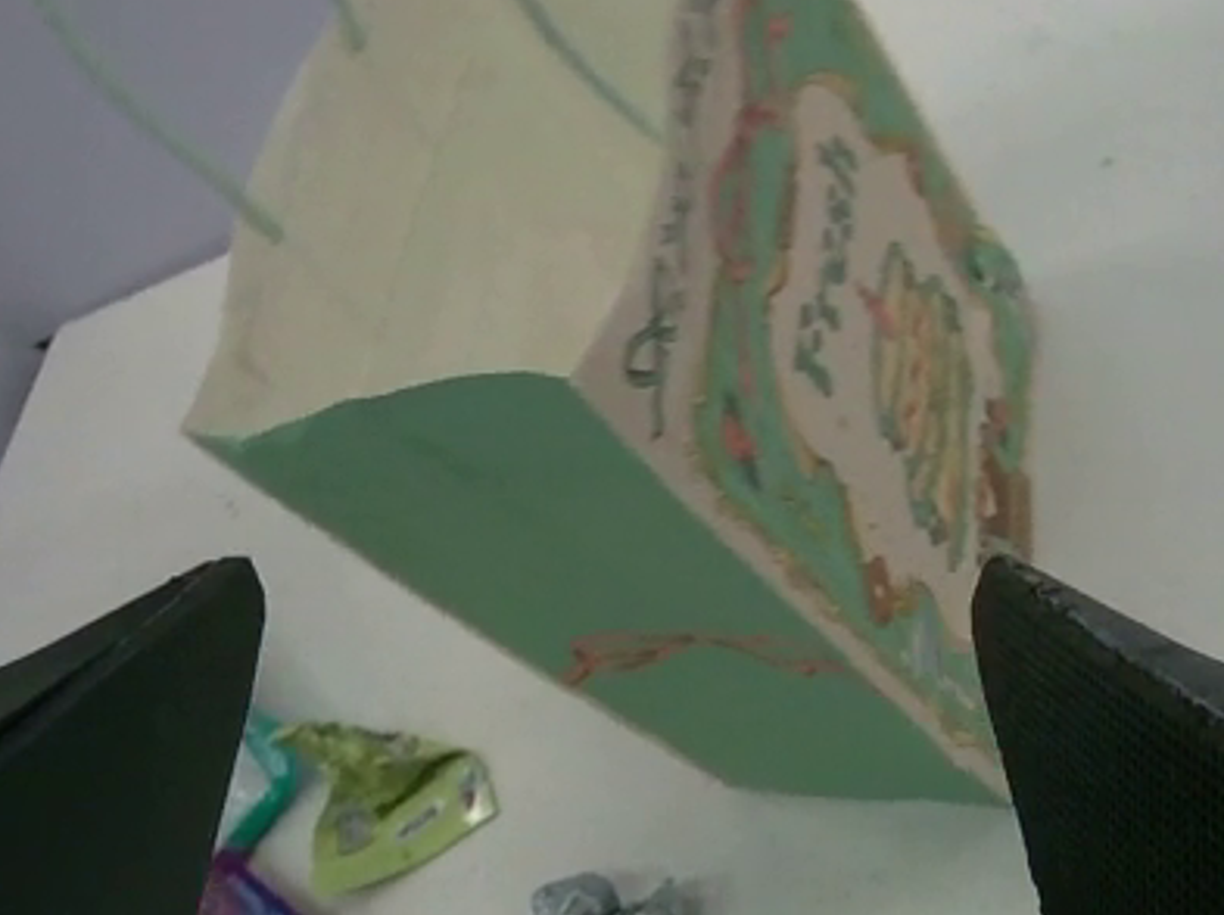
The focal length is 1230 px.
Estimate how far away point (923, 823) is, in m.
0.409
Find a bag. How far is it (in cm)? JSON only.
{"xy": [627, 322], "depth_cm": 22.1}
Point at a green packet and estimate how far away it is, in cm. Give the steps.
Pixel: (412, 795)
Opposite edges: (378, 731), (411, 871)
Span in pixels = sqrt((411 - 378)^2 + (871 - 731)^2) = 144 px
Real span: about 6.1 cm
Distance from the camera = focal length * real span / span in pixels = 1230 * 6.1 / 144 = 52.1 cm
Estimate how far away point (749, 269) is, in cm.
28.6
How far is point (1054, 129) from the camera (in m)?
0.534
